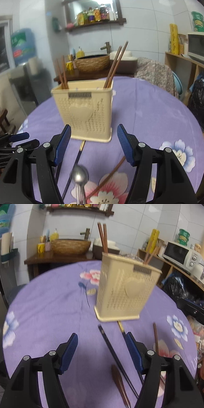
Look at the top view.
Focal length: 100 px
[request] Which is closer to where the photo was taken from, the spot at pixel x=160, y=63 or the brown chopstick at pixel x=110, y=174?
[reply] the brown chopstick at pixel x=110, y=174
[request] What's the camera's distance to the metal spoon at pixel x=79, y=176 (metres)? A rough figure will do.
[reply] about 0.16m
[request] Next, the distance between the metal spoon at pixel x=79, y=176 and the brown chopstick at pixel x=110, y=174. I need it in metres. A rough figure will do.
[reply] about 0.07m
